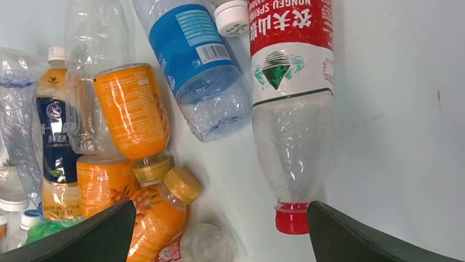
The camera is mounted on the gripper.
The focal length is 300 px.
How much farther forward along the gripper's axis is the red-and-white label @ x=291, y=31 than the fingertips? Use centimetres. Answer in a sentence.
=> Along where the gripper points, the separation between its tips and the red-and-white label @ x=291, y=31 is 12.0cm.
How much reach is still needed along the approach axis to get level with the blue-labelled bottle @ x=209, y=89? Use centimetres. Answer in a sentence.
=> Moving straight along its axis, the tool tip reaches the level of the blue-labelled bottle @ x=209, y=89 after 12.8cm.
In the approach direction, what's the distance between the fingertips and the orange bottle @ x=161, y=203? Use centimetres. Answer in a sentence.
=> The forward offset of the orange bottle @ x=161, y=203 from the gripper's fingertips along the approach axis is 8.1cm.
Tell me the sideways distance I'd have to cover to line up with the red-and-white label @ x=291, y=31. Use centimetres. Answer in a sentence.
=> The arm's lateral step to align the jaws with the red-and-white label @ x=291, y=31 is 4.8cm to the right.
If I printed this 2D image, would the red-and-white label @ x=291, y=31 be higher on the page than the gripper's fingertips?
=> Yes.
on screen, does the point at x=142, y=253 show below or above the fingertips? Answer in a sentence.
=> In the image, the point at x=142, y=253 is below the fingertips.
